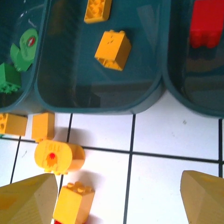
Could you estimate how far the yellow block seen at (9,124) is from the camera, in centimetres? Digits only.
28.7
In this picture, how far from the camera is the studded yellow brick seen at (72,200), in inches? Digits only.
8.4
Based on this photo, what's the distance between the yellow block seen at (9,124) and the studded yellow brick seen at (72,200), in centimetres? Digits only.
15.9
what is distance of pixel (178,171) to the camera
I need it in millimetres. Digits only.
206
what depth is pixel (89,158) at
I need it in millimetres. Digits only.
254
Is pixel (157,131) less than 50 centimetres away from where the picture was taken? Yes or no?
yes
